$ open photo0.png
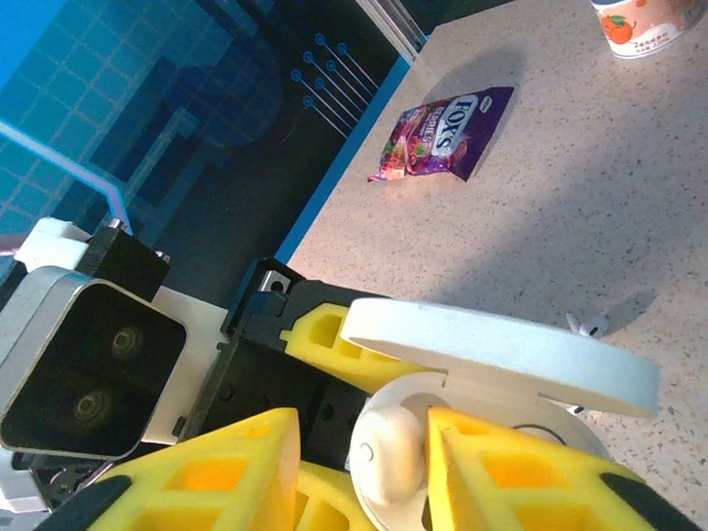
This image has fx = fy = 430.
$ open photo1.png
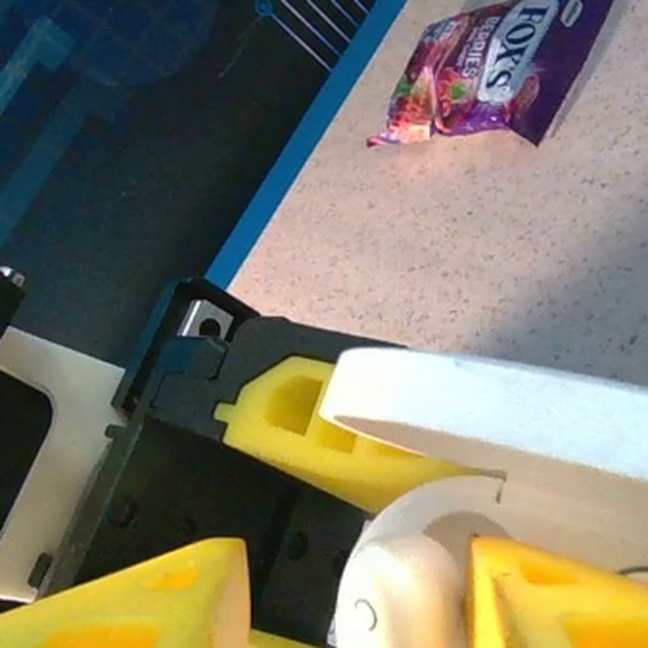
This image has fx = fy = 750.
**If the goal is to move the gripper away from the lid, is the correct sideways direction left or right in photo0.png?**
left

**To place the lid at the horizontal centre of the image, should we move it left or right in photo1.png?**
left

